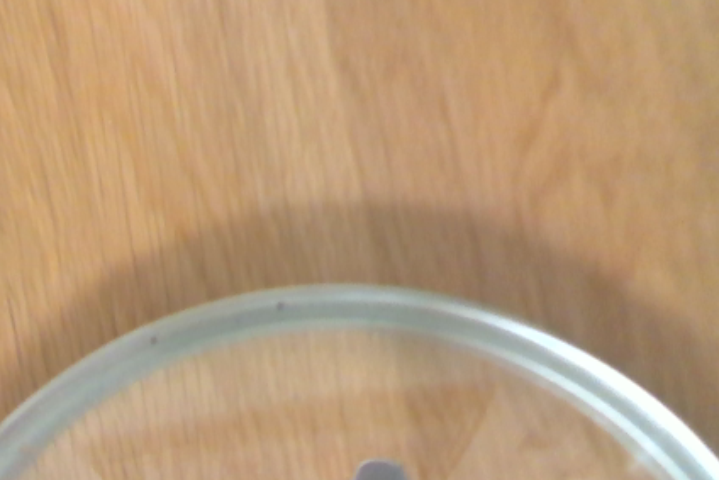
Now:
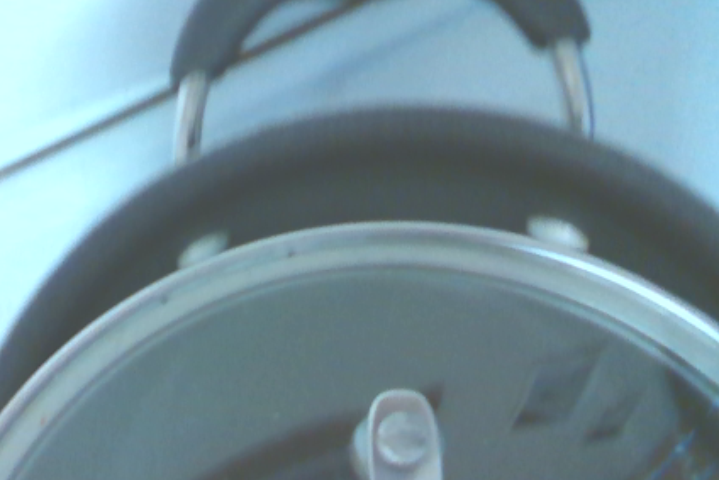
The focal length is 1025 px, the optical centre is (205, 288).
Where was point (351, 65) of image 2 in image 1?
out of view
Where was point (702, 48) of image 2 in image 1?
out of view
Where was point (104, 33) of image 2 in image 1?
out of view
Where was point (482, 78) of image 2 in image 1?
out of view
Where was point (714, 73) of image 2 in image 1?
out of view
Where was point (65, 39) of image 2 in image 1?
out of view
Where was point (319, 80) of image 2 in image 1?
out of view
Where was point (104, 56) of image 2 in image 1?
out of view
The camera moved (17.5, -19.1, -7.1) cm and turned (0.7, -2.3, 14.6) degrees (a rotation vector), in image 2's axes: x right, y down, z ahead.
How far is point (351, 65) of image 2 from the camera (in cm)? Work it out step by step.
Same point in image 1: out of view, so can't triangulate
Estimated depth: about 29.1 cm
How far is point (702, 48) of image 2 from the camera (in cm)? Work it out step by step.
Same point in image 1: out of view, so can't triangulate
Estimated depth: about 28.7 cm
